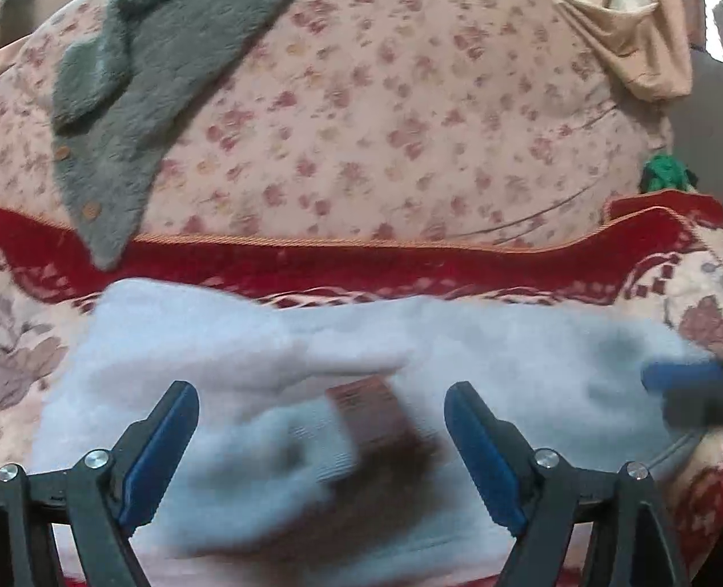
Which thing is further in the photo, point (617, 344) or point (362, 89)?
point (362, 89)

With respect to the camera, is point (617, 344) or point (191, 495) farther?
point (617, 344)

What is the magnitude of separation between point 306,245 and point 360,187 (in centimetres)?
10.6

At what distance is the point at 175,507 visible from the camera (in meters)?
0.120

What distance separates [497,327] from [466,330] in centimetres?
3.0

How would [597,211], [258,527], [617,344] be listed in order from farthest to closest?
1. [597,211]
2. [617,344]
3. [258,527]

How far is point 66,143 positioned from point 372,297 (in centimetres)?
51.8

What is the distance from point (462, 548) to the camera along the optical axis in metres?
0.145

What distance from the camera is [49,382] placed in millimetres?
230

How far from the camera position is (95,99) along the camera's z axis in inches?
12.97

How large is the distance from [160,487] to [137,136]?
45.5 centimetres

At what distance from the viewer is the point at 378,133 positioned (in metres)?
0.454

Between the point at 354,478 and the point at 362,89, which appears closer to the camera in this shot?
the point at 354,478

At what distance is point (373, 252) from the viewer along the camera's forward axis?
46.6cm

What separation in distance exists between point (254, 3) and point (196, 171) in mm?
265

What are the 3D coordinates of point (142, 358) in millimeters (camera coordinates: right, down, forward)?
(-123, 38, 168)

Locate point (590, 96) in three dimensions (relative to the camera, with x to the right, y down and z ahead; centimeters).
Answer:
(46.6, -37.9, 50.2)

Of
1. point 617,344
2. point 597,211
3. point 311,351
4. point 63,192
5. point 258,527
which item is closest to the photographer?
point 258,527

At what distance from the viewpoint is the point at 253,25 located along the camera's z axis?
0.367 meters

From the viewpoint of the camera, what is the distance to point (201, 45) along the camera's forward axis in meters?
0.358

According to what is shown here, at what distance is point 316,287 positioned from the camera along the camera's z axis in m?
0.423

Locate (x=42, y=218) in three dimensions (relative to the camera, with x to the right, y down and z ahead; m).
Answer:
(-0.491, -0.117, 0.367)

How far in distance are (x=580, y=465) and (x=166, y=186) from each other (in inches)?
21.36
